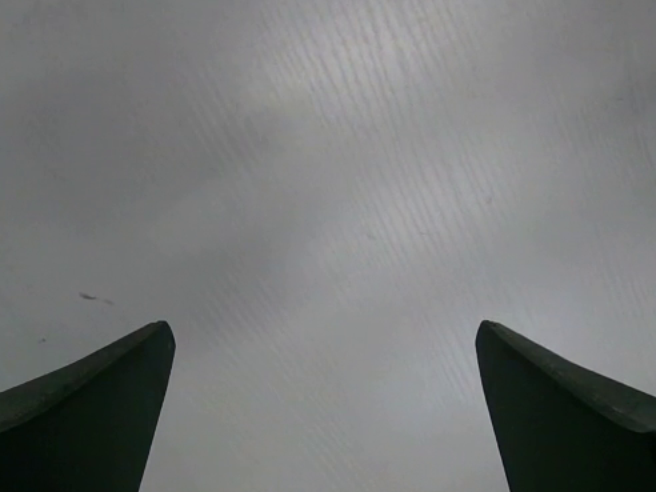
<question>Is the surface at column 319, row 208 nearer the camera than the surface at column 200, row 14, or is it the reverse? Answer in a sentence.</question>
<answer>The nearer one is the surface at column 200, row 14.</answer>
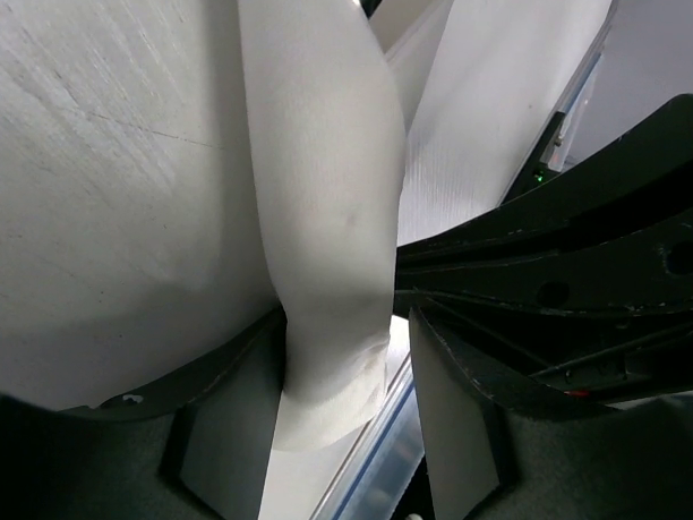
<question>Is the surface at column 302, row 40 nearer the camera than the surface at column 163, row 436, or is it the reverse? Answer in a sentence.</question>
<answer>The nearer one is the surface at column 163, row 436.</answer>
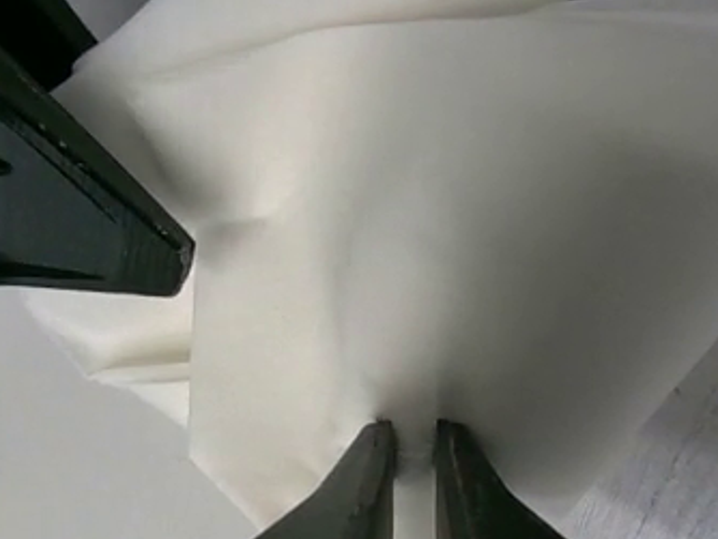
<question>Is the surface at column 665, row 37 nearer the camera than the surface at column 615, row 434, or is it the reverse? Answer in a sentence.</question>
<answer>The nearer one is the surface at column 665, row 37.</answer>
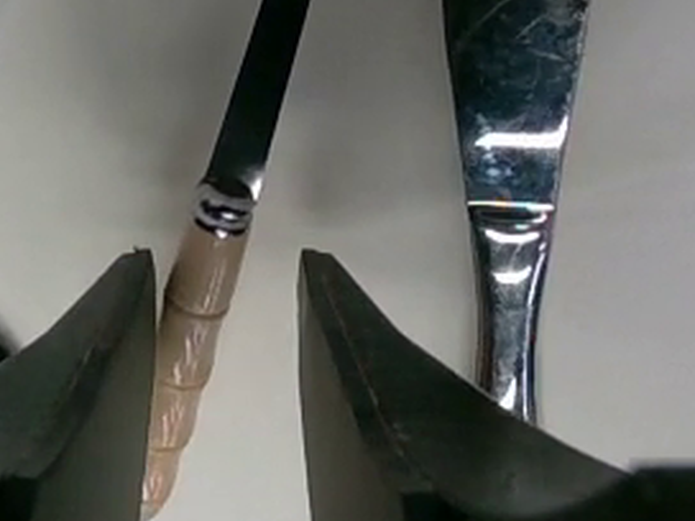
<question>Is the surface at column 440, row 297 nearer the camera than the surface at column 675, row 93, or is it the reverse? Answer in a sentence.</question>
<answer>The nearer one is the surface at column 675, row 93.</answer>
